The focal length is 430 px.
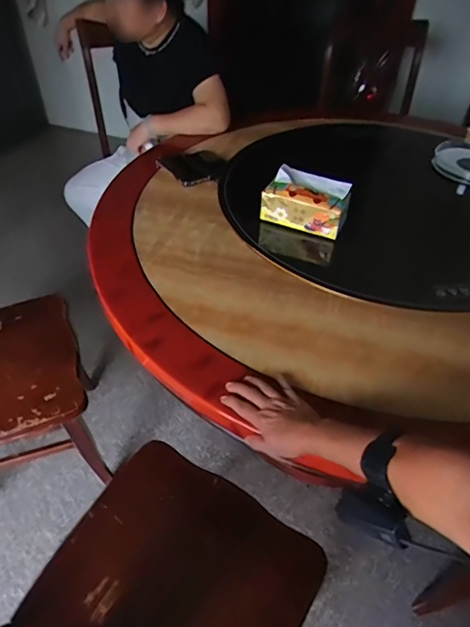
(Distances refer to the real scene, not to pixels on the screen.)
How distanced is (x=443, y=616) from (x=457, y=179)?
1059 mm

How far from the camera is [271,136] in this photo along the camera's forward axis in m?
1.254

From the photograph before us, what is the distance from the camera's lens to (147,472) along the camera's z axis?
3.070 feet

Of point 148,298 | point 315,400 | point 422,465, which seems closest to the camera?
point 422,465

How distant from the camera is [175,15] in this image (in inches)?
48.06

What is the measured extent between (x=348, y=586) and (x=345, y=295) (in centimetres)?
82.9

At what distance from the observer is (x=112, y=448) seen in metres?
1.399

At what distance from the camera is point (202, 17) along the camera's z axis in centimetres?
234.6

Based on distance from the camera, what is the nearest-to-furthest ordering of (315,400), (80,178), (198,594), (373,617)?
(315,400) < (198,594) < (373,617) < (80,178)

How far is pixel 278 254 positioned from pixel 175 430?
795 millimetres

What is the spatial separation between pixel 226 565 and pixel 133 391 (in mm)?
753

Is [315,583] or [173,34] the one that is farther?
[173,34]

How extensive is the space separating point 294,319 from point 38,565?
38.83 inches

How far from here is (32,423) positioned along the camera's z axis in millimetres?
970

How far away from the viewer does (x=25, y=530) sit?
1211 millimetres

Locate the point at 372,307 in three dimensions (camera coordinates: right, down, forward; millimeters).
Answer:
(232, -10, 732)

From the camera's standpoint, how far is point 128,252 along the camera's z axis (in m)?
0.857

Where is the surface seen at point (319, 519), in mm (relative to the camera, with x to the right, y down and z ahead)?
(235, 571, 1206)

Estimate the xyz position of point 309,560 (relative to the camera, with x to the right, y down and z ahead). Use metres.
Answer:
(0.143, 0.473, 0.832)

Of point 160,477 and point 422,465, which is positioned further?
point 160,477

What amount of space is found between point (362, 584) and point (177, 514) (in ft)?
1.824

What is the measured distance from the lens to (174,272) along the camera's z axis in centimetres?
81.3
